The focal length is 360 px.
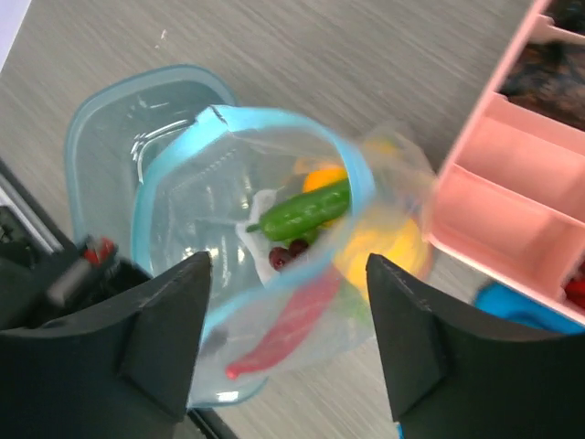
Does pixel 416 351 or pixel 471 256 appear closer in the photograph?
pixel 416 351

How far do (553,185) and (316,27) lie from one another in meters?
0.28

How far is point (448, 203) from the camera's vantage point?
13.89 inches

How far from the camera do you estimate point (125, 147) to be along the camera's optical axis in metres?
0.49

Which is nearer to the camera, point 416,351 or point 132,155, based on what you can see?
point 416,351

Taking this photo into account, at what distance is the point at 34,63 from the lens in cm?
54.4

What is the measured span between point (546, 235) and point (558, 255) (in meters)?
0.03

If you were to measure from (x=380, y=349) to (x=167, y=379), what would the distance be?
0.234 feet

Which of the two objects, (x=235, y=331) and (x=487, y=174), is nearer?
(x=235, y=331)

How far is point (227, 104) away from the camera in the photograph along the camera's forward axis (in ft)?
1.19

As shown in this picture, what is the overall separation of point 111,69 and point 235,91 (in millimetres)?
202

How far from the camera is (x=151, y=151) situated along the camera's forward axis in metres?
0.47

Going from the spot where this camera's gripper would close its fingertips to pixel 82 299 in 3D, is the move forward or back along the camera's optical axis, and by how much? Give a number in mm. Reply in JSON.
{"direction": "forward", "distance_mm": 23}

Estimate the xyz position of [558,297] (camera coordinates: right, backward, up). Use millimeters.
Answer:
(195, -261, -58)

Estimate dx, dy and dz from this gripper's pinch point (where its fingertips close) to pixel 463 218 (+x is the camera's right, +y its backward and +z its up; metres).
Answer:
(0.169, -0.200, 0.019)

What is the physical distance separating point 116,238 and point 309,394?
0.34m

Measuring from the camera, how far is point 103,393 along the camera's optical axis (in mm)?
68

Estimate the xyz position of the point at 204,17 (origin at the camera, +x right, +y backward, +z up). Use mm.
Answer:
(-110, -437, 247)

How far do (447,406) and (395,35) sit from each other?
14.65 inches

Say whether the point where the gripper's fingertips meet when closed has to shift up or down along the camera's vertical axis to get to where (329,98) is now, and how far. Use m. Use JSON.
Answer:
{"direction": "up", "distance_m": 0.149}

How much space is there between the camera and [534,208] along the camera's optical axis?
325mm

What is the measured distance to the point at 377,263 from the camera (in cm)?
13.3

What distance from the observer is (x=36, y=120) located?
1.812ft

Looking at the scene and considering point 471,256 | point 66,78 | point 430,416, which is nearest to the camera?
point 430,416

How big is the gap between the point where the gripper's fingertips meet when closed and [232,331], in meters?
0.10

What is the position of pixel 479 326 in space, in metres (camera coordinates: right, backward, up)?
(0.039, -0.075, -0.023)

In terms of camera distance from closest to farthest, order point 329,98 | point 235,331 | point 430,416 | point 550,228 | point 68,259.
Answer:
point 430,416 → point 68,259 → point 235,331 → point 550,228 → point 329,98
